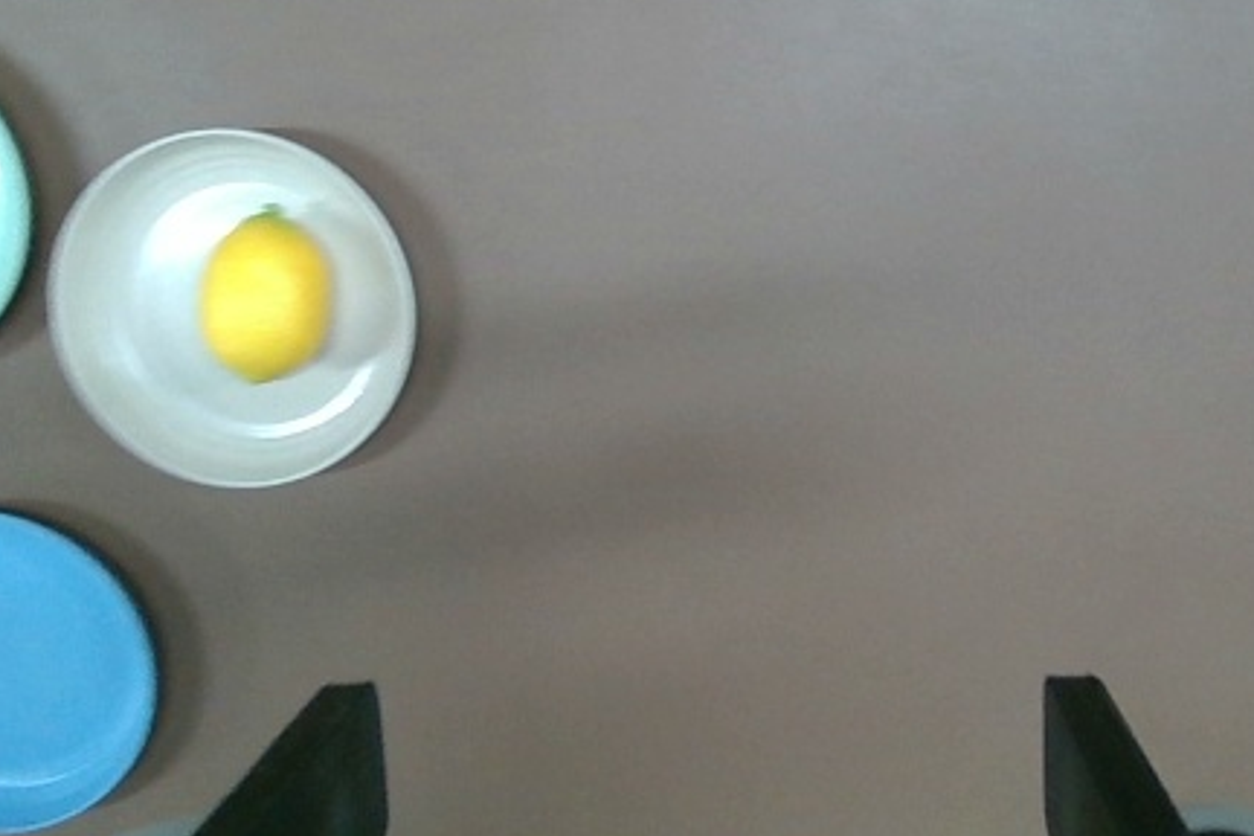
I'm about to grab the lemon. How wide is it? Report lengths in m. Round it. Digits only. 0.07
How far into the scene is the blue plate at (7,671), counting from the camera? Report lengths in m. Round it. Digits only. 0.66
